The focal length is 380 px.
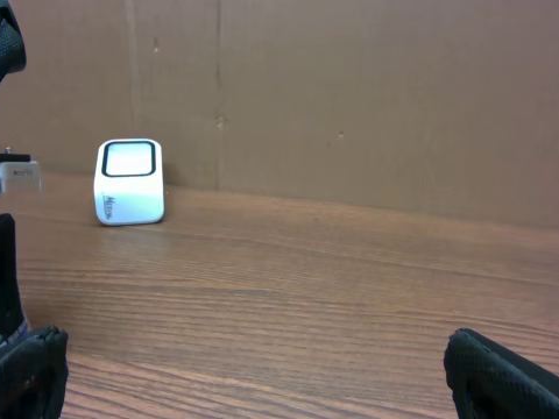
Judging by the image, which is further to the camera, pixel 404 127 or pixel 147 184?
pixel 404 127

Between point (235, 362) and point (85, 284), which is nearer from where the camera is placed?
point (235, 362)

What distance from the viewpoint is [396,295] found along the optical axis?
419 millimetres

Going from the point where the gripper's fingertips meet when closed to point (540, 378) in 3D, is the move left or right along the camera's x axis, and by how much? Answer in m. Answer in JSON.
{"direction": "right", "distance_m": 0.050}

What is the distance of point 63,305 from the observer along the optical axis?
0.36 m

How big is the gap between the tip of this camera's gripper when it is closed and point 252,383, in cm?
23.1

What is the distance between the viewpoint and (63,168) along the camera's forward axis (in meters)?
0.68

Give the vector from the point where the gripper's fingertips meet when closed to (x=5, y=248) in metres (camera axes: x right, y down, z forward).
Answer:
(-0.173, -0.009, 0.140)

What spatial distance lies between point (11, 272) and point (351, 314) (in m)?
0.29

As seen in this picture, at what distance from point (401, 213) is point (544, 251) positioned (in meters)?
0.20

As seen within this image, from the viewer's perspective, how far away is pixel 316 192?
0.63 m

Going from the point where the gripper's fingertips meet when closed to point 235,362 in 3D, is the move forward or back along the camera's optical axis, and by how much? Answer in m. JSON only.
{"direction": "forward", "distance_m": 0.223}

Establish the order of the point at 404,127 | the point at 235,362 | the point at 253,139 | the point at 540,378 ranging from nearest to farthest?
1. the point at 540,378
2. the point at 235,362
3. the point at 404,127
4. the point at 253,139

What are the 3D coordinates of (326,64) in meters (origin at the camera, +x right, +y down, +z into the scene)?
(0.068, -0.209, 0.547)

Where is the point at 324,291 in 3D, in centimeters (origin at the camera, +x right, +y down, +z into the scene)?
(4.9, 9.0, 41.6)

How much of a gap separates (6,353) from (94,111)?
637 millimetres

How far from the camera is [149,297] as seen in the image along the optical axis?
38.4cm

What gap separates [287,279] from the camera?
42.8 centimetres

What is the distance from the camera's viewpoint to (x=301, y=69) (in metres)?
0.55

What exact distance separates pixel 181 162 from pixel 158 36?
7.79 inches

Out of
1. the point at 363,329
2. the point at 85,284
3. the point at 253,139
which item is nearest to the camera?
the point at 363,329

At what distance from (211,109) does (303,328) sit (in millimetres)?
383

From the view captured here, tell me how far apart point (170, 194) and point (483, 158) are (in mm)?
490

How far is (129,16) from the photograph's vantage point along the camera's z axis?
0.55 meters

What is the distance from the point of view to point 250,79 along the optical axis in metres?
0.57

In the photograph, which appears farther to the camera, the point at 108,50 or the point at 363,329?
the point at 108,50

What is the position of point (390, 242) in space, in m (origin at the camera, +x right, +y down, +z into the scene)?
(0.152, 0.046, 0.525)
